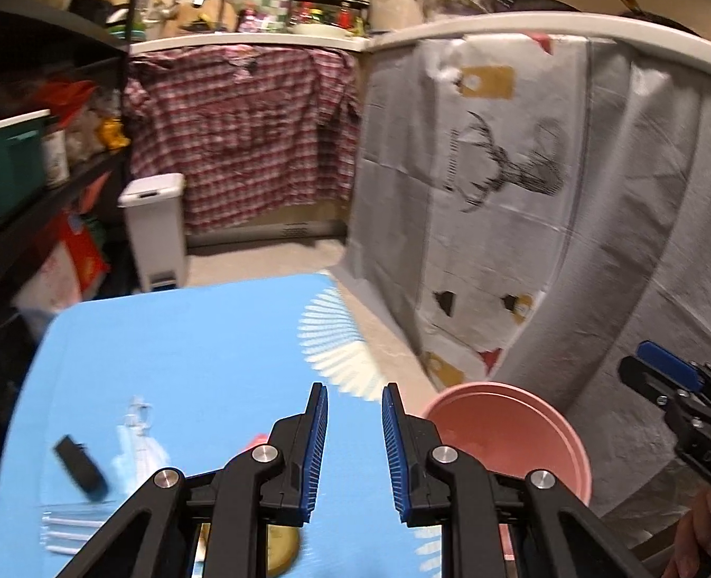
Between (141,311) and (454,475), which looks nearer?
(454,475)

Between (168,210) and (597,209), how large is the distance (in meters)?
0.997

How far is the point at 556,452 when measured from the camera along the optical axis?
347 mm

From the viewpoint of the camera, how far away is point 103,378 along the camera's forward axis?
283mm

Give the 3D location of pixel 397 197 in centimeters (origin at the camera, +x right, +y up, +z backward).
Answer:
(11.2, 24.5, -84.5)

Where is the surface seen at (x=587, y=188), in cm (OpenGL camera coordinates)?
(33.0, 15.0, -36.4)

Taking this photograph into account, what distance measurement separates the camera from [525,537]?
0.051 m

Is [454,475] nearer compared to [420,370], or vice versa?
[454,475]

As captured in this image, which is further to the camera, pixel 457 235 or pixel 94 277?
pixel 94 277

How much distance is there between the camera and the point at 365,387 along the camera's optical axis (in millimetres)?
338

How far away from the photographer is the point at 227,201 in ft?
3.505

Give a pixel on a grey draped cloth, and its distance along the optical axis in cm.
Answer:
(619, 230), 30.0 cm

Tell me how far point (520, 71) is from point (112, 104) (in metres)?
1.101

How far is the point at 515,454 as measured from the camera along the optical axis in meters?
0.411

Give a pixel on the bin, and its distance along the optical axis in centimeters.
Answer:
[504,426], 41.8 centimeters

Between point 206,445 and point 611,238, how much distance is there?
50.6 centimetres

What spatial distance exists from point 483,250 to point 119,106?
1.122 m

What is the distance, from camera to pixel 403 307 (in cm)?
87.5

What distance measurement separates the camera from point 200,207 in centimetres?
103.0
